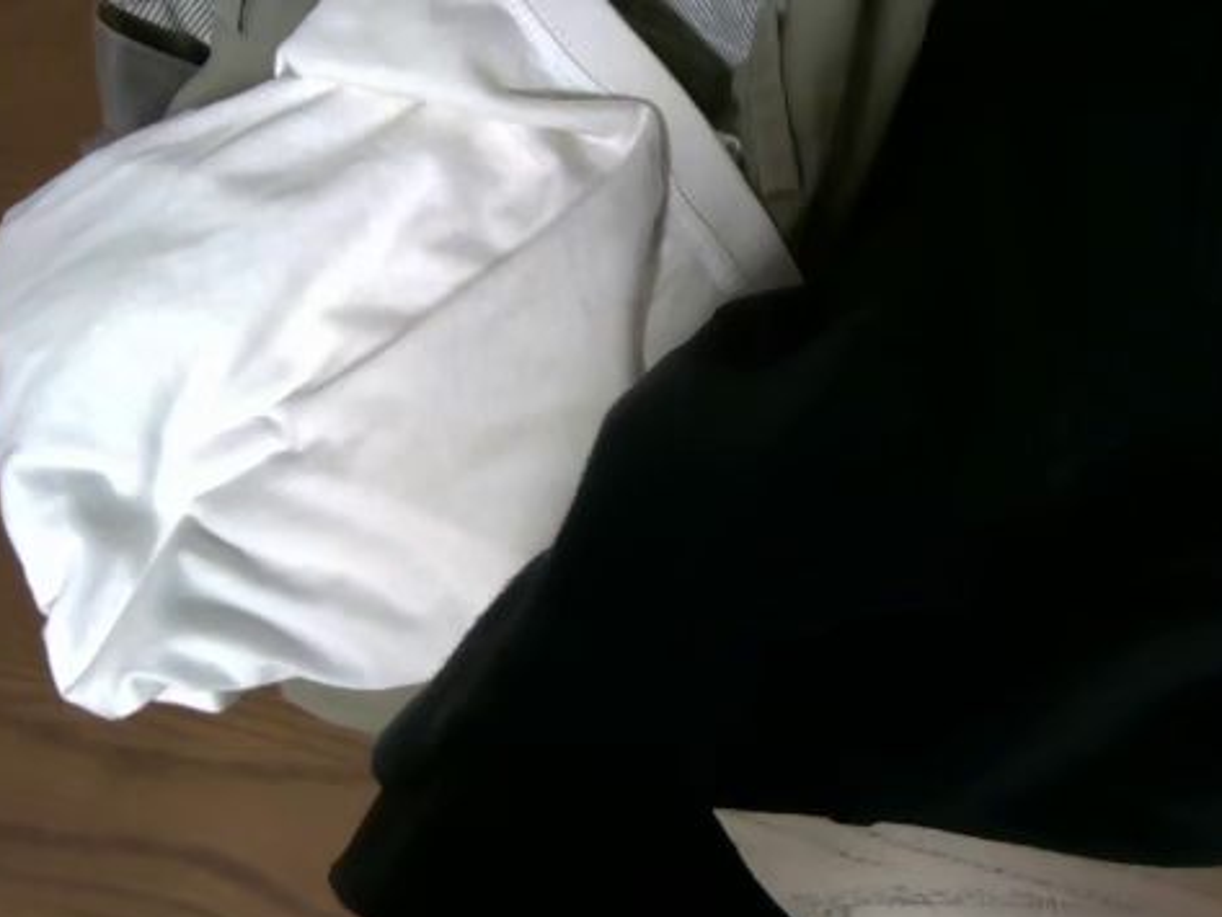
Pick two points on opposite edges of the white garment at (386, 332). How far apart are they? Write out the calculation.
True size ≈ 23.5 cm
Opposite edges: (25, 571), (704, 122)
Size in pixels = √((704 - 25)² + (571 - 122)²) = 814 px
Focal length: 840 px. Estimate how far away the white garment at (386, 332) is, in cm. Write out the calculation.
Distance from the camera = focal length · true size / size in pixels = 840 · 23.5 / 814 = 24.3 cm
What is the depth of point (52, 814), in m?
0.403
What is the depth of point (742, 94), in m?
0.216
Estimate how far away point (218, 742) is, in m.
0.371
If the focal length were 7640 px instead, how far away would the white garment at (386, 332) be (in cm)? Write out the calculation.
Distance from the camera = focal length · true size / size in pixels = 7640 · 23.5 / 814 = 220.6 cm
